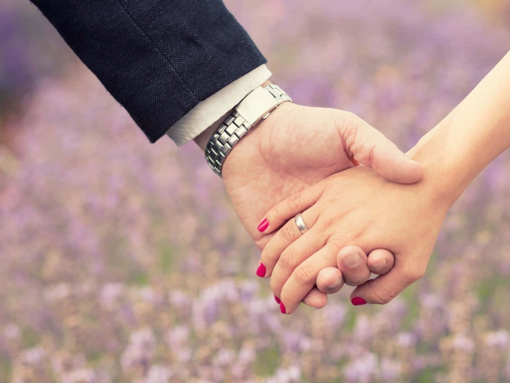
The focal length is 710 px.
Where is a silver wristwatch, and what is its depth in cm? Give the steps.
Pixel: (242, 122)
Edge pixels: (206, 161), (277, 86)
Apparent size = √((277 − 206)² + (161 − 86)²) = 103 px
Real size ≈ 7.1 cm
Distance = focal length × real size ÷ apparent size = 710 × 7.1 ÷ 103 = 48.9 cm
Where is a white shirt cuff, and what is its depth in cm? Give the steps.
Pixel: (216, 106)
Edge pixels: (171, 139), (268, 69)
Apparent size = √((268 − 171)² + (139 − 69)²) = 120 px
Real size ≈ 8.1 cm
Distance = focal length × real size ÷ apparent size = 710 × 8.1 ÷ 120 = 47.9 cm
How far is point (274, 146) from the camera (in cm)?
48.7
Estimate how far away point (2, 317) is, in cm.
63.4
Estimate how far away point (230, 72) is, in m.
0.468
